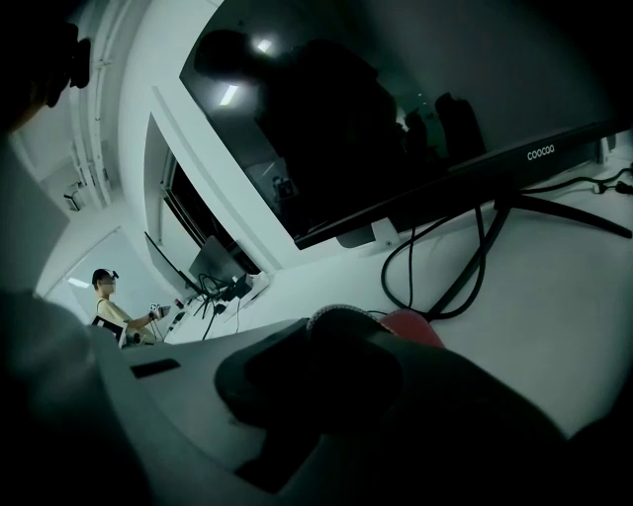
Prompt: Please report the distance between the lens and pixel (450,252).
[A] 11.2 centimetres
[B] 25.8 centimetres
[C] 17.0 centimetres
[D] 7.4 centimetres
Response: [C]

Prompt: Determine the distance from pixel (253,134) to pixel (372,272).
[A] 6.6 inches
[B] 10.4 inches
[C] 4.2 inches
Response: [B]

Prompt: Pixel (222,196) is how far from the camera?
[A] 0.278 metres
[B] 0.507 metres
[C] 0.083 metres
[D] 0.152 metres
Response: [B]

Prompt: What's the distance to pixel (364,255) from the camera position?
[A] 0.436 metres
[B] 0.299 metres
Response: [B]

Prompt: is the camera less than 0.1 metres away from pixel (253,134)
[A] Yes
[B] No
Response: [B]

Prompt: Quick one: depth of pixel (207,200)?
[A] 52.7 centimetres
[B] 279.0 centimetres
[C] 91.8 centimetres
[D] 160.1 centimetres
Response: [A]

